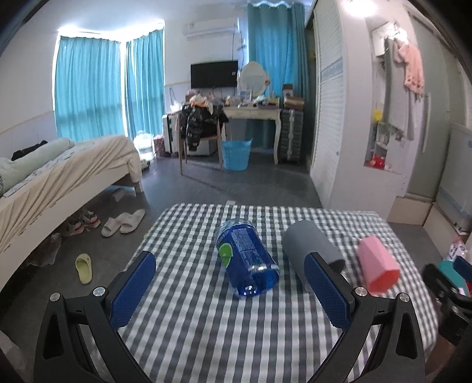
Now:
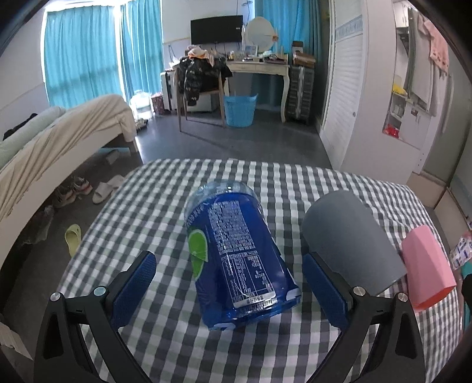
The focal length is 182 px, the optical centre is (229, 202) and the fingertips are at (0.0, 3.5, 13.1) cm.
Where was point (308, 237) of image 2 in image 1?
[286, 251]
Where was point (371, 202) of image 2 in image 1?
[335, 227]
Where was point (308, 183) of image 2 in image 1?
[289, 218]
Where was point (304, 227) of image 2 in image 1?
[282, 243]
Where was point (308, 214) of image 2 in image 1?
[283, 235]
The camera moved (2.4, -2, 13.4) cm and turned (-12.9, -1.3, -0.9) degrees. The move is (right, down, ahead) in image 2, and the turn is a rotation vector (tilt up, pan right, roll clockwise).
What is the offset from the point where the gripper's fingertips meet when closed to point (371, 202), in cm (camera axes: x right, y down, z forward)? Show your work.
In image 1: (335, 227)
Lens distortion: too large to triangulate
Depth by eye: about 22.1 cm
Right of the camera: about 22.3 cm
Down from the camera: about 0.1 cm
Offset = (right, down, depth) - fingertips = (22.3, 0.1, 22.1) - (0.0, 3.5, 13.1) = (22.3, -3.4, 9.0) cm
Between the fingers? no
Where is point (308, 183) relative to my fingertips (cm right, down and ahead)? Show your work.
In image 1: (289, 218)
Lens distortion: too large to triangulate
Depth by eye: about 25.5 cm
Right of the camera: about 12.0 cm
Down from the camera: about -2.8 cm
Offset = (right, down, depth) - fingertips = (12.0, -2.8, 25.5) - (0.0, 3.5, 13.1) = (12.0, -6.3, 12.4) cm
Between the fingers? no
